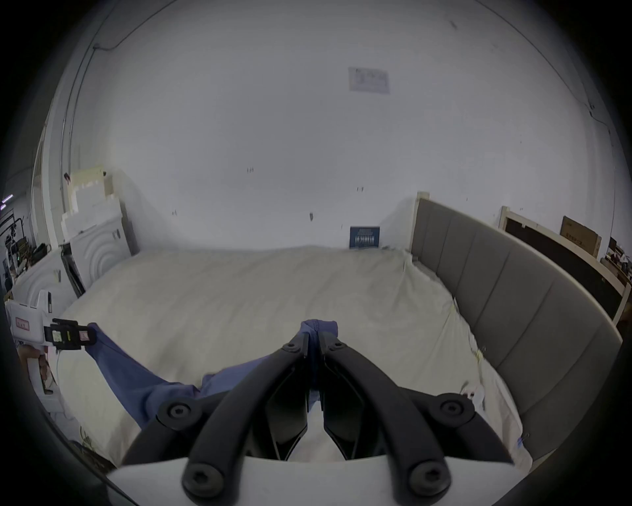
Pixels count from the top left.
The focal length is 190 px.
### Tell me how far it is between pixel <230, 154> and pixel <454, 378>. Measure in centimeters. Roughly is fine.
134 centimeters

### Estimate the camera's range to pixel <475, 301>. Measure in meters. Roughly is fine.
0.42 meters

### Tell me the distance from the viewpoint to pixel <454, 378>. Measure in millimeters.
301 millimeters

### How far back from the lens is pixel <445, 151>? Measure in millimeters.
822 millimeters

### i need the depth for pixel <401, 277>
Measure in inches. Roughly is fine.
28 inches

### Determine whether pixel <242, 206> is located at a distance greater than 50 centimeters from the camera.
Yes

